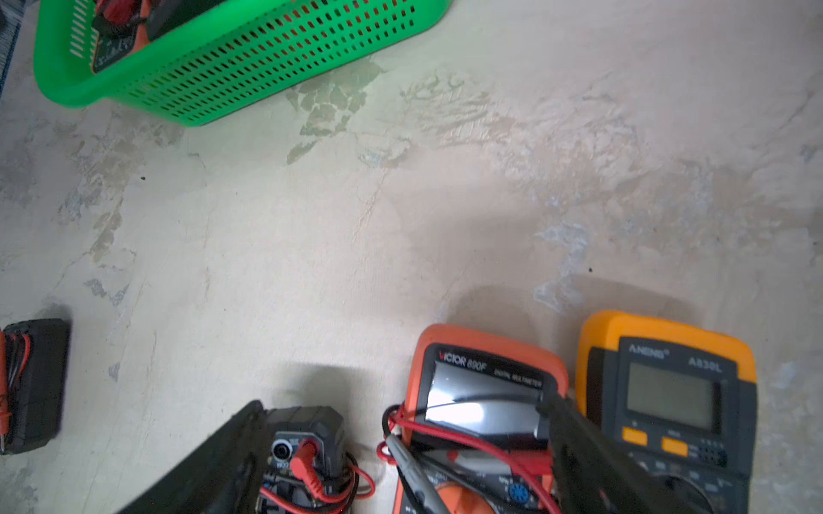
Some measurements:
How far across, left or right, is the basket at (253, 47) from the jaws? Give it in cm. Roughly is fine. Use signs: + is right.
-12
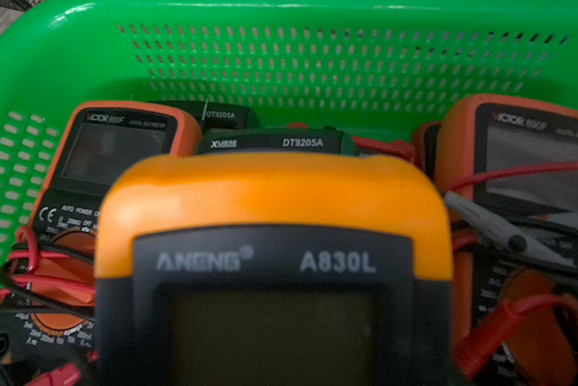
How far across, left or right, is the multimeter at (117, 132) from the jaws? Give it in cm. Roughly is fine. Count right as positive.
-9
